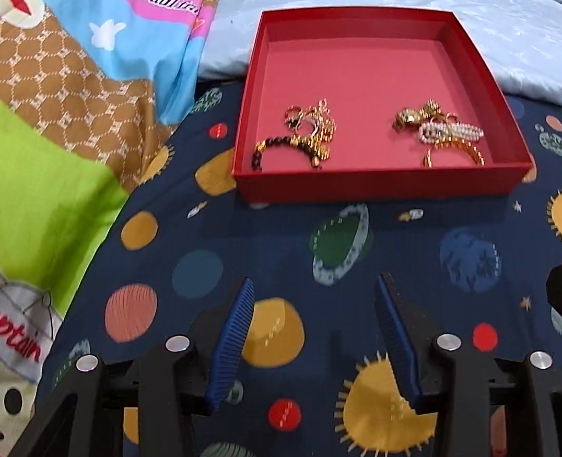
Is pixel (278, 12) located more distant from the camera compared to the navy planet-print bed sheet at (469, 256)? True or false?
True

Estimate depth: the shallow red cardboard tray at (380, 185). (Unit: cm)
22.8 centimetres

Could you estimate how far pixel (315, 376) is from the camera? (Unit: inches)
7.2 inches

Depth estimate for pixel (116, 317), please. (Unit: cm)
21.9 centimetres

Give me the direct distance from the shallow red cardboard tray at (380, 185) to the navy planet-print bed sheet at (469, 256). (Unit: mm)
88 millimetres

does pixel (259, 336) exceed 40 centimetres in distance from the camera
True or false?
False

